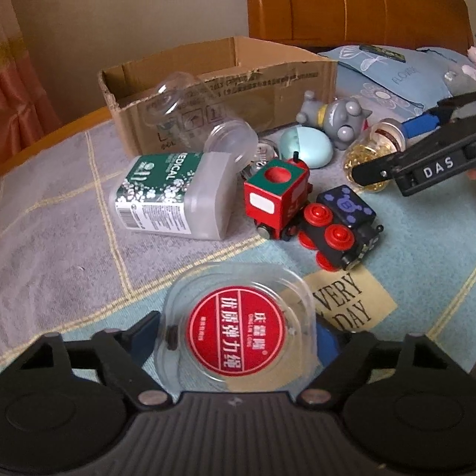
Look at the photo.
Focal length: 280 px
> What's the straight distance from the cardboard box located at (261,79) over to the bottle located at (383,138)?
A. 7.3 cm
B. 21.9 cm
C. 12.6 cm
C. 12.6 cm
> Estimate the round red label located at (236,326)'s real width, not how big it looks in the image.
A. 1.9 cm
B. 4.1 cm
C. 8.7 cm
B. 4.1 cm
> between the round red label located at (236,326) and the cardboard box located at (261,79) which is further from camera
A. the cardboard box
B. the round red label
A. the cardboard box
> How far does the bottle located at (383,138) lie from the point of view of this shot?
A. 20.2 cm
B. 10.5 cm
A. 20.2 cm
